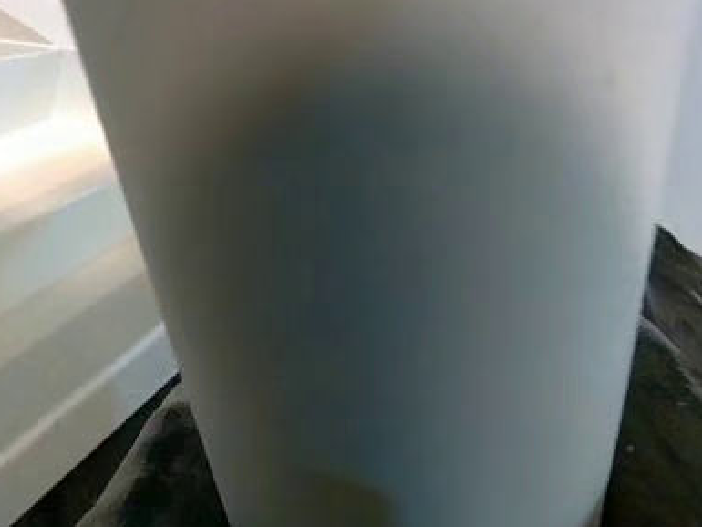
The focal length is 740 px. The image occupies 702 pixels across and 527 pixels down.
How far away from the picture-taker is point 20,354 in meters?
0.205

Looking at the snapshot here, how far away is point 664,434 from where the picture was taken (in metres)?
0.063

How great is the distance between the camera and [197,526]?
61mm

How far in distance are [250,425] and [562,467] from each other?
0.024 meters

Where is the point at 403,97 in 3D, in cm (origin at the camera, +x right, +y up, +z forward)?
(0.3, 1.0, 4.5)

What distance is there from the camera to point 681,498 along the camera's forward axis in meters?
0.059

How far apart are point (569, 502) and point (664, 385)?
0.015m

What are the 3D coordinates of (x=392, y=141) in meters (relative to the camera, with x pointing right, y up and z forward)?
(0.003, 0.008, 0.047)

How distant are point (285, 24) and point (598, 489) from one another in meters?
0.046

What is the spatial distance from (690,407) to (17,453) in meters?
0.164

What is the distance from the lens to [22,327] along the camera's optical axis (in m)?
0.213

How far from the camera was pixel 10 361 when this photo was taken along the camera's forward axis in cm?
20.1

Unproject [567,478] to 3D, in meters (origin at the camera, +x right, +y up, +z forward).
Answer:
(0.017, -0.017, 0.058)

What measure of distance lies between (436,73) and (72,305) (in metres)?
0.208

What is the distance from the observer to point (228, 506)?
0.062 m

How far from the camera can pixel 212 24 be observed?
4.4cm

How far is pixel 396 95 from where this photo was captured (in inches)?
1.78
